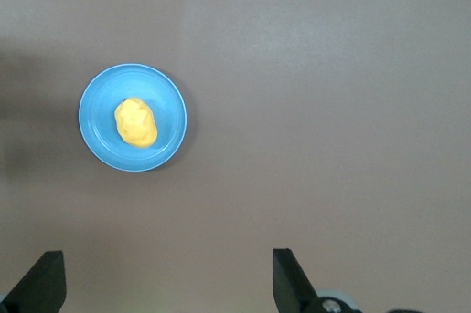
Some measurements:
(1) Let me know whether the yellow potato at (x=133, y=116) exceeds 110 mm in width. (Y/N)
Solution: N.
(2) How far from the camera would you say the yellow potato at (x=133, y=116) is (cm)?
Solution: 60.7 cm.
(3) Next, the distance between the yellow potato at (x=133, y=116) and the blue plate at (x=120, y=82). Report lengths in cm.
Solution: 7.9 cm.
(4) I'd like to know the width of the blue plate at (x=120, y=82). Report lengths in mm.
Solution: 197 mm.
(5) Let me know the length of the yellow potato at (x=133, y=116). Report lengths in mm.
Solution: 90 mm.
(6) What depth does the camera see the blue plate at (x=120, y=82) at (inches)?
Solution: 25.3 in.
